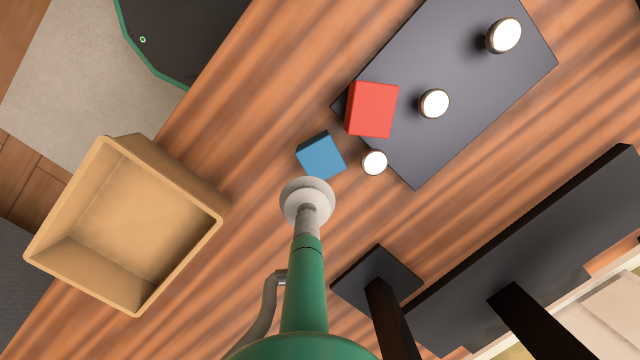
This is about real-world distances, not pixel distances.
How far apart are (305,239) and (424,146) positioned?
271mm

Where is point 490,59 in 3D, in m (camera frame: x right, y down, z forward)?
(0.214, -0.151, 0.298)

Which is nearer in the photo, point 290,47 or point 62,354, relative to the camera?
point 290,47

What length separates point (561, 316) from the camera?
5.001 feet

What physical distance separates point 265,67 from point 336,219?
243mm

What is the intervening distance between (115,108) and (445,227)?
4.715ft

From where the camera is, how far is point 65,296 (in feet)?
1.369

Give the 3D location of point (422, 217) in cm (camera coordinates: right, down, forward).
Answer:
(16.8, 6.1, 38.9)

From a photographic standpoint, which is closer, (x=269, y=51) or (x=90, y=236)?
(x=269, y=51)

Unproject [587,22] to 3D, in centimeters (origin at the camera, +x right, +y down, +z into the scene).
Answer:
(34.0, -20.0, 30.1)

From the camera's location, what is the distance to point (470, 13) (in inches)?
11.04

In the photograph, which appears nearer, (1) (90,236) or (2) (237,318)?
(1) (90,236)

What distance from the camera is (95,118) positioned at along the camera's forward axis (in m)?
1.128

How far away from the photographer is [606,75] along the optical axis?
32.4cm

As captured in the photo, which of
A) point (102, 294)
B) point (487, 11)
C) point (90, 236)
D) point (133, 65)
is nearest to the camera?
point (487, 11)

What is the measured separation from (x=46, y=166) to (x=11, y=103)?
310 millimetres

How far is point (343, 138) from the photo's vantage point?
1.116 ft

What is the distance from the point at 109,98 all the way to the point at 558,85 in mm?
1538

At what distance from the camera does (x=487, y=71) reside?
30.3 cm

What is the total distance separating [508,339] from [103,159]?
2.342 metres

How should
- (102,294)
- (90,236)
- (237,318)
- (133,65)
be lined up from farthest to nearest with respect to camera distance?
(133,65) → (237,318) → (90,236) → (102,294)

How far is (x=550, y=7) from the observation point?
0.294m

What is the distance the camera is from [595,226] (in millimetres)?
385
